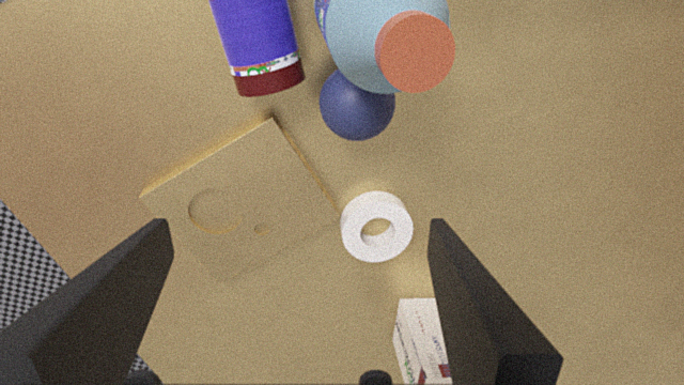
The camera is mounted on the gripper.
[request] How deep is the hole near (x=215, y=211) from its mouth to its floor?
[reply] Roughly 0.5 centimetres.
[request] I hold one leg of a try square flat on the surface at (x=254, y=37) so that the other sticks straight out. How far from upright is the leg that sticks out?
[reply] Roughly 0°.
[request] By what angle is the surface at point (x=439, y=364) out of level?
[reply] Roughly 90°.
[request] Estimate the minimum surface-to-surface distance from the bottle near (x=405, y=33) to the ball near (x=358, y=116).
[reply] Roughly 0.6 centimetres.
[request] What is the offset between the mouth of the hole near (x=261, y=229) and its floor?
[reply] Roughly 0.4 centimetres.
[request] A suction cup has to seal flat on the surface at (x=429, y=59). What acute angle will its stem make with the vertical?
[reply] Roughly 0°.
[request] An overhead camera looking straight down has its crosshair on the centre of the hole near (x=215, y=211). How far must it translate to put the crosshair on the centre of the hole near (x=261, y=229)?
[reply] Roughly 4.2 centimetres.
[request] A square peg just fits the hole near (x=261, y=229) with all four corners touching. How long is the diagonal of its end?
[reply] Roughly 1.3 centimetres.
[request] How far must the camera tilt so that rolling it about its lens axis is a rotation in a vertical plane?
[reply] Roughly 61°.
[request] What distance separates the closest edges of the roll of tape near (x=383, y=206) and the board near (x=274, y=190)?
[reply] Roughly 0.4 centimetres.
